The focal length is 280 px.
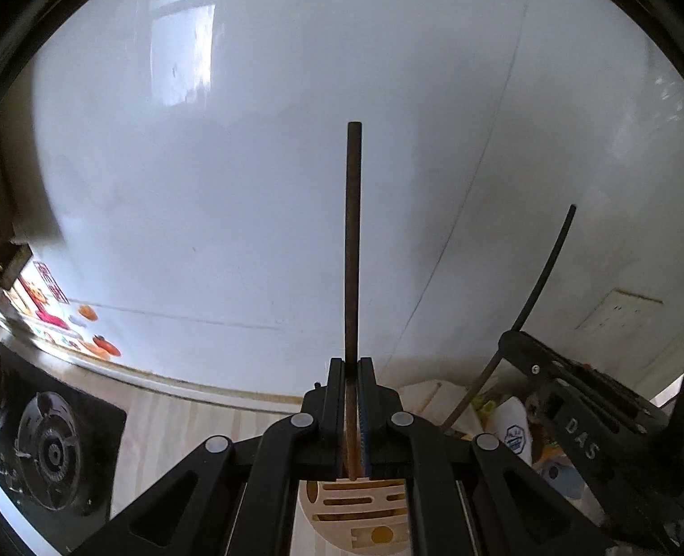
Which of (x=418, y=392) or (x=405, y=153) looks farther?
(x=418, y=392)

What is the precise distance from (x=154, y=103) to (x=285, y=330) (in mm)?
210

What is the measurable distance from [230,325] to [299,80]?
21.2cm

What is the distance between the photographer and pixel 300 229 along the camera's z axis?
0.169 meters

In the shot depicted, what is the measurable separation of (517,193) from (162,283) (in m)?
0.278

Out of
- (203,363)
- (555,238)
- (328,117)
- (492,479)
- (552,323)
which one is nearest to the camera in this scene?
(492,479)

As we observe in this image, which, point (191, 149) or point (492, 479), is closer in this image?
point (492, 479)

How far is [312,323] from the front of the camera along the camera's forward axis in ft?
0.773

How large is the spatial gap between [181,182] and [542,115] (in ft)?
0.700

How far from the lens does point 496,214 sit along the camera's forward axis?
153mm

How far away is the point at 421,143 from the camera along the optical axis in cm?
12.7

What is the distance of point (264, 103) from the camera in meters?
0.113

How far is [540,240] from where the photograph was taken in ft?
0.534

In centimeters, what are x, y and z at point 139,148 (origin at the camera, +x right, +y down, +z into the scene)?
(-12.4, -8.1, 12.2)

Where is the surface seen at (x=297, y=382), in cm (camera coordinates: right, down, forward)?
(-5.7, 13.1, 32.5)

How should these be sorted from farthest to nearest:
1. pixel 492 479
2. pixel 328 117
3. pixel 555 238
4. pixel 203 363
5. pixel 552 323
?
pixel 203 363, pixel 552 323, pixel 555 238, pixel 328 117, pixel 492 479

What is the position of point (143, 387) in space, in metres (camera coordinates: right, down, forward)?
(-0.357, 0.186, 0.368)

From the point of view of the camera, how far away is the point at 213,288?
0.684ft

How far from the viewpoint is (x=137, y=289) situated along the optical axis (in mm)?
212

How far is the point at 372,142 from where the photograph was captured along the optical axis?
0.422ft

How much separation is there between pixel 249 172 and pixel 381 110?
7.8 centimetres

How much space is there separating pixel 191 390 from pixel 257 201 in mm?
348
